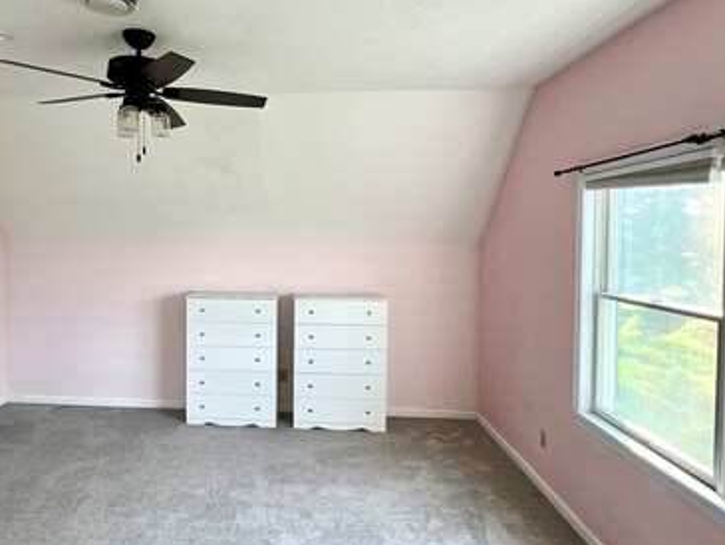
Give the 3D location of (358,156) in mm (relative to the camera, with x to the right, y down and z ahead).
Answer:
(-70, -877, 3748)

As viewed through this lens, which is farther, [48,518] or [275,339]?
[275,339]

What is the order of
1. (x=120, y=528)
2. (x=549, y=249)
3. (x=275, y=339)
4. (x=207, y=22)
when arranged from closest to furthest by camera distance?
(x=207, y=22) → (x=120, y=528) → (x=549, y=249) → (x=275, y=339)

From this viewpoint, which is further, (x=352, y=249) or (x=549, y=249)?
(x=352, y=249)

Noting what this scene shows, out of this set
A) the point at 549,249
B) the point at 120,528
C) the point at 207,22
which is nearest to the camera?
the point at 207,22

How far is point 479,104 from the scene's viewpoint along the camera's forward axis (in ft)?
11.6

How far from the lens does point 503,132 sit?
373 cm

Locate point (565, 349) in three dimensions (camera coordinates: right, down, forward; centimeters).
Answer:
(109, 42, 313)

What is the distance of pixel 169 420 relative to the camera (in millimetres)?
4073

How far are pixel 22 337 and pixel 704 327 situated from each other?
16.0 feet

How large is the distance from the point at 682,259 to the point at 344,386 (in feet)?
8.27

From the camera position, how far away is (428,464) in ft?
12.0

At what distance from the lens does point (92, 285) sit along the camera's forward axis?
423cm

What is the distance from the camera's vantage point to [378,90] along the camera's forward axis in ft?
10.9

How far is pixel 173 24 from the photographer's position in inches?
82.4

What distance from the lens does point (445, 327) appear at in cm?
464

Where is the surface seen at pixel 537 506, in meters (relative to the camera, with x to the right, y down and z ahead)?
(0.95, 1.34, 3.18)

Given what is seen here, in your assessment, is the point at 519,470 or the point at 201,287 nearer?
the point at 519,470

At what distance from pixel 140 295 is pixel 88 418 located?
1143 millimetres

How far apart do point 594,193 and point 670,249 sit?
0.53 metres

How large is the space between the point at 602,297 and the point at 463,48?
4.83 feet

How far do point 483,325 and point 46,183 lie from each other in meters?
3.86

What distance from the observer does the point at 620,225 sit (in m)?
2.81
